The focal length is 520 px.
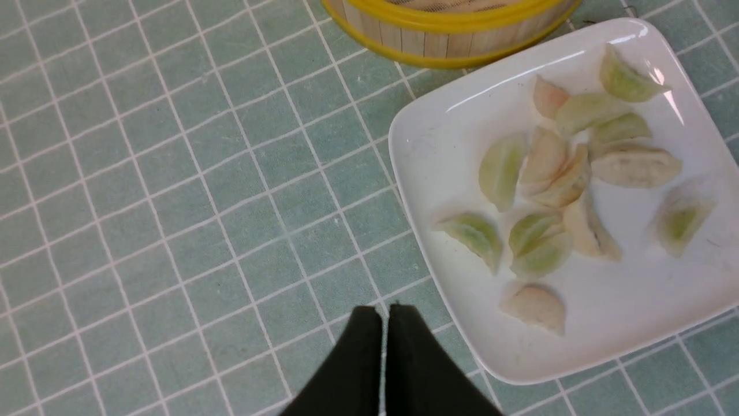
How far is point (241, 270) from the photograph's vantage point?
418 millimetres

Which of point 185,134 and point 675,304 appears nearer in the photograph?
point 675,304

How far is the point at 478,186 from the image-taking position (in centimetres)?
40.3

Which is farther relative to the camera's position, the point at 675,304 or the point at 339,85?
the point at 339,85

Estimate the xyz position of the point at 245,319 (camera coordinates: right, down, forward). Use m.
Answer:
(-0.099, 0.082, 0.410)

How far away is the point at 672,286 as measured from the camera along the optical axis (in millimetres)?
382

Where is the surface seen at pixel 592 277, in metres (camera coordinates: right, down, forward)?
(0.163, 0.046, 0.385)

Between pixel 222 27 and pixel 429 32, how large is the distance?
0.626 ft

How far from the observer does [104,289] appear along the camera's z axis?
1.392 ft

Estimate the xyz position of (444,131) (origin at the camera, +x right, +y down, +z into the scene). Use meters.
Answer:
(0.058, -0.066, 0.413)

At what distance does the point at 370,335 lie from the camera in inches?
3.87

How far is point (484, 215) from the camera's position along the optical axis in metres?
0.397

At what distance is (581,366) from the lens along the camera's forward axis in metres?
0.366

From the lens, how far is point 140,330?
1.366ft

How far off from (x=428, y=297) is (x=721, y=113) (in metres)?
0.268

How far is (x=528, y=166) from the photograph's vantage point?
39.4 centimetres

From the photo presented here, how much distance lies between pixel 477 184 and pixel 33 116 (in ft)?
1.262

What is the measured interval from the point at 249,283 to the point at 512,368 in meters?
0.210

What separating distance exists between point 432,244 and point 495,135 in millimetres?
99

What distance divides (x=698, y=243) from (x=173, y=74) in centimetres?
44.0
